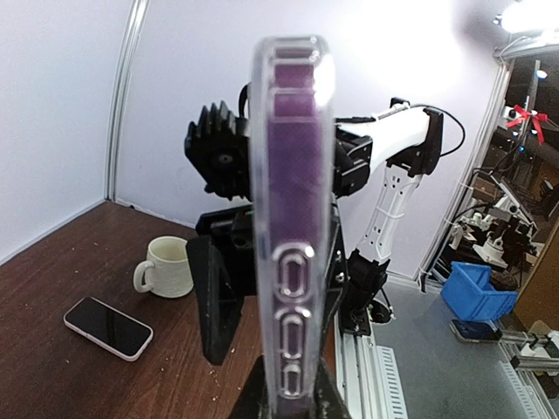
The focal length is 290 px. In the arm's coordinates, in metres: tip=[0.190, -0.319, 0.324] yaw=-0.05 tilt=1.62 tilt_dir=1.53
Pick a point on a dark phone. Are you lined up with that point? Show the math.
Dark phone: pixel (119, 333)
Going straight down, the gripper lands: below the picture
Offset right in the picture ≈ -0.212 m
Offset up in the picture ≈ 0.230 m
Picture right, in the arm's axes = (cos(yaw), sin(yaw)) = (cos(-0.05), sin(-0.05)) = (0.999, -0.050)
Picture up, in the arm's axes = (-sin(yaw), cos(yaw)) = (0.050, 0.999)
Move = offset right × picture right + offset up × picture up = -0.212 × (0.999, -0.050) + 0.230 × (0.050, 0.999) = (-0.200, 0.240) m
Target = tip + move = (0.190, -0.319) + (-0.200, 0.240) = (-0.010, -0.079) m
Length of the move = √((-0.200)² + 0.240²) = 0.312 m
Lined up (within 0.02 m)? 0.312 ≥ 0.02, so no
